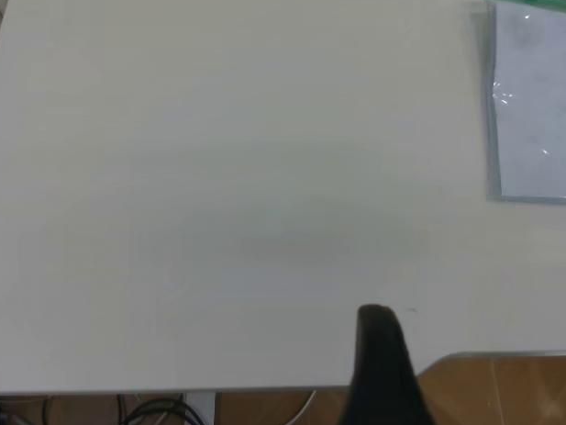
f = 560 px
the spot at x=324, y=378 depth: 43 cm.
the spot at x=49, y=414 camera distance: 117 cm.
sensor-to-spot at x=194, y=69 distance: 56 cm.
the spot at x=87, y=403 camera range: 117 cm.
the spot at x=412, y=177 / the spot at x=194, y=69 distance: 24 cm.
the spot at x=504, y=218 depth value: 50 cm.
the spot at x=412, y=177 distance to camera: 51 cm.
